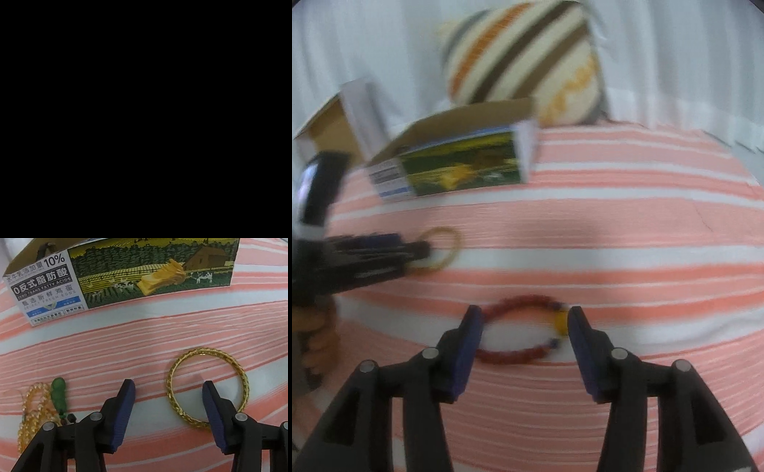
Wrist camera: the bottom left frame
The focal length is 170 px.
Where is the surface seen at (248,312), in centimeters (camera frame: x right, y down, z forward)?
(11.9, -4.8, 16.2)

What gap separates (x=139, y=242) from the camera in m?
0.126

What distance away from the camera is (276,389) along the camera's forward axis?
110 millimetres

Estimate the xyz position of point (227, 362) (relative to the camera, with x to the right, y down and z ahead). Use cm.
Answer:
(7.2, 0.7, 13.1)

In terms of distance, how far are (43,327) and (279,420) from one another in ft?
0.863

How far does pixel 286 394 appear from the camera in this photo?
0.105 m

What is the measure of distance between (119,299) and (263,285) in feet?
0.699

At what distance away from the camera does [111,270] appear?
0.148m

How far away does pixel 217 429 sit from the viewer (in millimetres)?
77

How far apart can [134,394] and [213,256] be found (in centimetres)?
16.1

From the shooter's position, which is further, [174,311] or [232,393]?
[174,311]

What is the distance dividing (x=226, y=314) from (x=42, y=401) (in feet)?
0.658

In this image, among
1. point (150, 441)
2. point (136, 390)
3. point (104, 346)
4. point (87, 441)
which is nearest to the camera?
point (87, 441)

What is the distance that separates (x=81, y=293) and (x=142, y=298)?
0.069 m

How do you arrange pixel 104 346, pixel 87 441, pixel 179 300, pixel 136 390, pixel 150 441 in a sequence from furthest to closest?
pixel 179 300 → pixel 104 346 → pixel 136 390 → pixel 150 441 → pixel 87 441

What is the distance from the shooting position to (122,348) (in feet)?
0.493

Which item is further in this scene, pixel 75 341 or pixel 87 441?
pixel 75 341

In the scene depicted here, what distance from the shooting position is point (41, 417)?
0.378 ft

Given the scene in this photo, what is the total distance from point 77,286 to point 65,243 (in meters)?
0.201

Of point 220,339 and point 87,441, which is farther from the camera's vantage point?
point 220,339

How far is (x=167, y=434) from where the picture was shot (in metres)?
0.107

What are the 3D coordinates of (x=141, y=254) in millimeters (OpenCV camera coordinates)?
(-5, -94, 138)

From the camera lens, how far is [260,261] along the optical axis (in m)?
0.237
